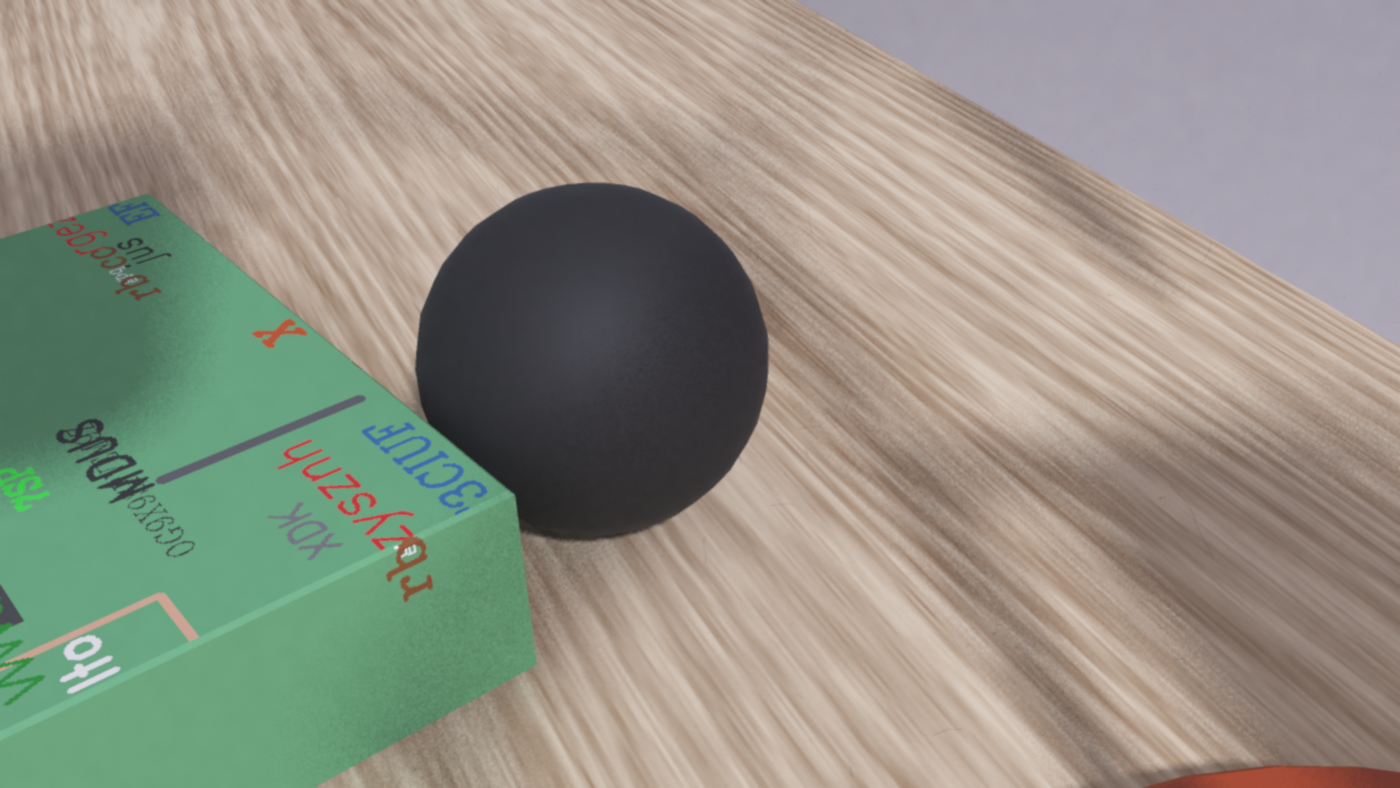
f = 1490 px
| closest between the ball near 594,356 and the surface at 1068,103 | the ball near 594,356 |
| the surface at 199,377 vs the surface at 859,94 nearer camera | the surface at 199,377 |
| further back: the surface at 1183,785 or the surface at 608,491 | the surface at 608,491 |
| less depth (the surface at 59,281 vs the surface at 589,452) | the surface at 589,452 |
| the surface at 859,94–the surface at 199,377 distance | 0.266 metres |
| distance between the ball near 594,356 and the surface at 1068,103 | 2.695 metres |
